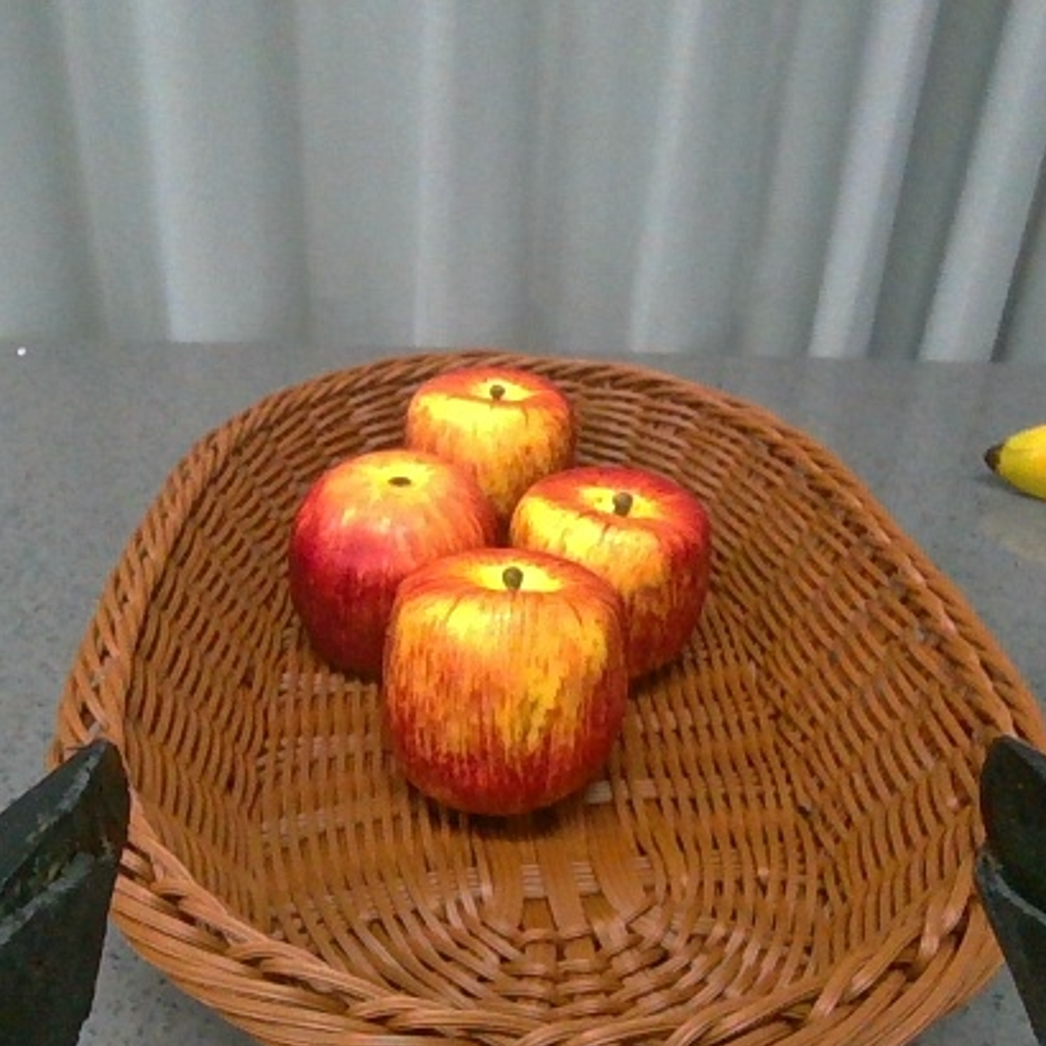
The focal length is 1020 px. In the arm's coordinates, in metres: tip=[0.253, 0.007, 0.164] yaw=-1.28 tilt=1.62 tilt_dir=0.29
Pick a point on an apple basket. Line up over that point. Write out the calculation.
Apple basket: at (733, 924)
Going straight down, the gripper lands: below the image
Gap right in the image ~ 0.065 m
Gap up in the image ~ 0.099 m
Image right, in the arm's axes = (cos(yaw), sin(yaw)) = (cos(-1.28), sin(-1.28)) = (0.287, -0.958)
Image up, in the arm's axes = (-sin(yaw), cos(yaw)) = (0.958, 0.287)
Move = gap right * image right + gap up * image up = 0.065 * (0.287, -0.958) + 0.099 * (0.958, 0.287) = (0.113, -0.034) m
Goal = tip + move = (0.253, 0.007) + (0.113, -0.034) = (0.366, -0.027) m
Length of the move = sqrt(0.113**2 + (-0.034)**2) = 0.118 m
Already lined up (within 0.02 m)? 0.118 >= 0.02, so no
